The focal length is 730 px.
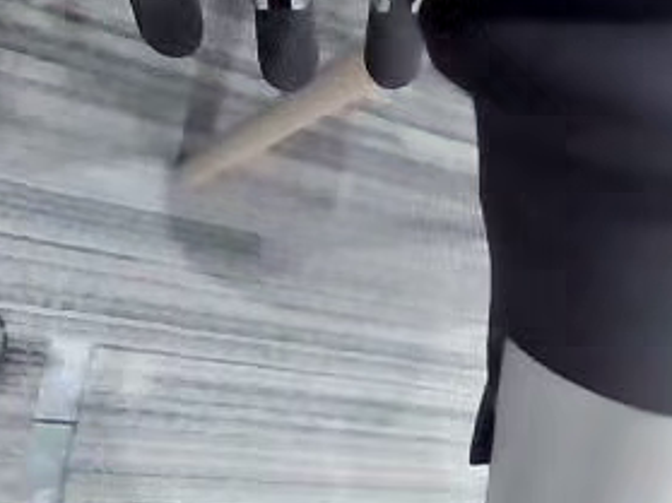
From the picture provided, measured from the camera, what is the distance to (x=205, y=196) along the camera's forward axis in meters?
0.587

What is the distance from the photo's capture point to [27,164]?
0.546 m

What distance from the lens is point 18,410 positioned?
54.3 centimetres

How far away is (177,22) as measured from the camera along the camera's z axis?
0.176m

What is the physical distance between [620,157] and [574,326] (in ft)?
0.065

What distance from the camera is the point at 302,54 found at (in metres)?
0.196

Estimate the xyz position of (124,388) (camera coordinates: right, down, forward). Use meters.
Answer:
(-0.149, 0.096, 0.566)

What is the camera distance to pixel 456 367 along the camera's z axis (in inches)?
26.00

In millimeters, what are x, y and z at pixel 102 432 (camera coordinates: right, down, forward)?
(-162, 125, 561)

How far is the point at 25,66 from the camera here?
0.548m

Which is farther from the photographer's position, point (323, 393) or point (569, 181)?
point (323, 393)

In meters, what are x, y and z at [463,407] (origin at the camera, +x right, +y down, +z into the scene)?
(0.116, 0.139, 0.661)

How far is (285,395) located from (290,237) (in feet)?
0.413

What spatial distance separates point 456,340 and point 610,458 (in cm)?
59.5

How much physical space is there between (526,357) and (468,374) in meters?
0.602

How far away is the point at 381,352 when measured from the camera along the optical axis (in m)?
0.635

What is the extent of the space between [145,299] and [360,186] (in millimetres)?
193

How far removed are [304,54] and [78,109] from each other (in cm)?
40.7

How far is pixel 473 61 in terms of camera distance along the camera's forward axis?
0.207 feet

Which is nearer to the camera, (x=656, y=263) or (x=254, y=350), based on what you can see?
(x=656, y=263)

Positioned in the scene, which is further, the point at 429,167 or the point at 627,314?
the point at 429,167
